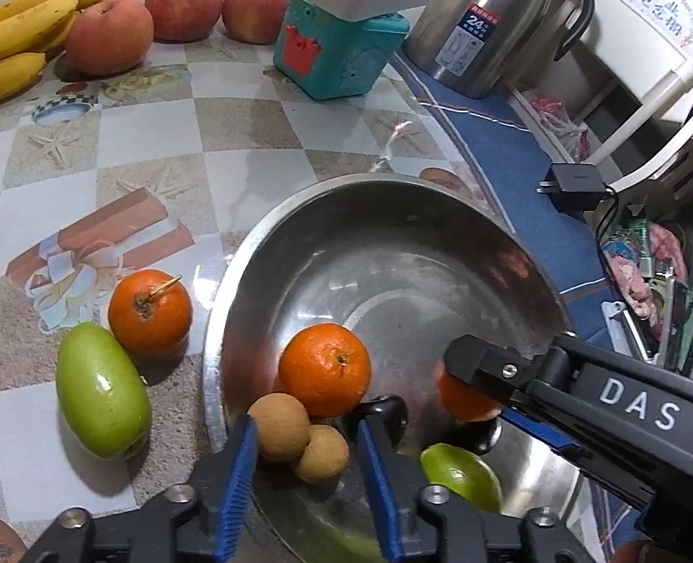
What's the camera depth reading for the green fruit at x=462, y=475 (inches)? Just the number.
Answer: 5.6
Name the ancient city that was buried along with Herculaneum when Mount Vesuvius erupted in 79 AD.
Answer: Pompeii was buried along with Herculaneum in that eruption.
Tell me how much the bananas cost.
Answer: I can't tell what the bananas cost from the photo.
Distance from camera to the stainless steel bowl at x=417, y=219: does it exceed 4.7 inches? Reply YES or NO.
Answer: YES
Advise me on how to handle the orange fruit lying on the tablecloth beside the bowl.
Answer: Grip it gently around its sides with just enough force to lift it, so the skin doesn't get bruised.
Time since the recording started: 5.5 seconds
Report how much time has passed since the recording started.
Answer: 5.5 seconds have passed since the recording started.
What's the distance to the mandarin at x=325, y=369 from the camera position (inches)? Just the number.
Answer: 5.4
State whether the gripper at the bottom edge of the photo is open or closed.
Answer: The gripper at the bottom edge is open, with its two blue-lined fingers apart.
